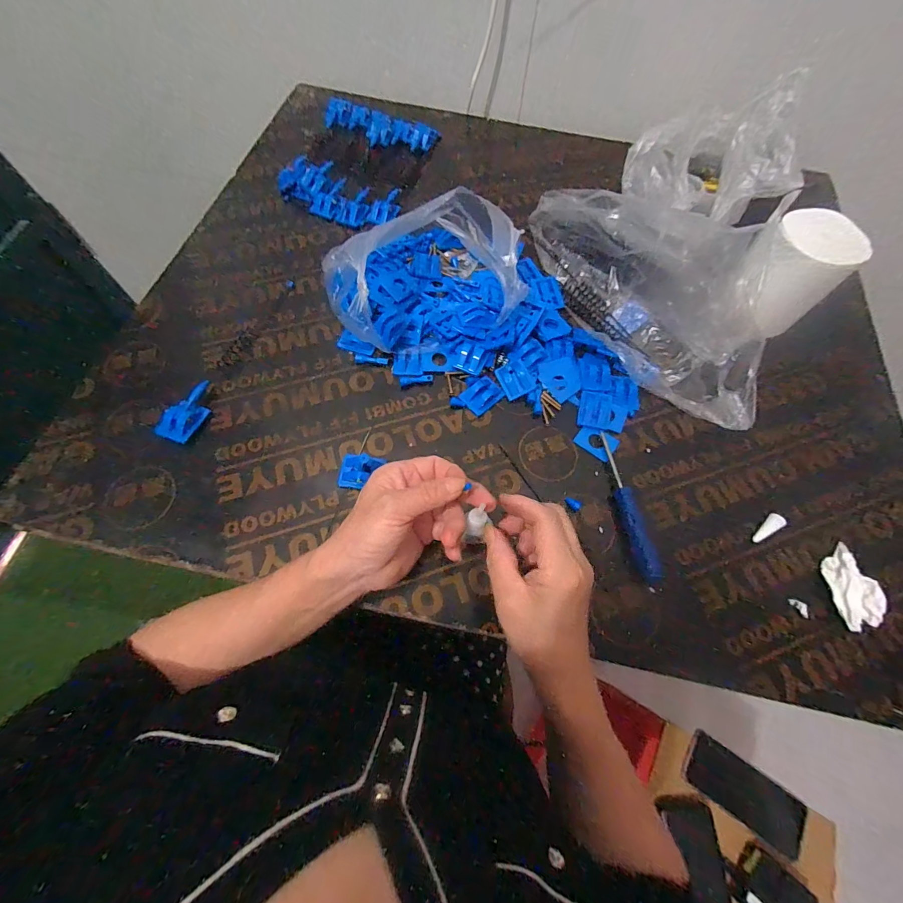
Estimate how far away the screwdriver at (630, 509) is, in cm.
40.0
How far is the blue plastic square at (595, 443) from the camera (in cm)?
43.2
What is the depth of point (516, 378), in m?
0.45
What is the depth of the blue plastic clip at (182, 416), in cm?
41.5
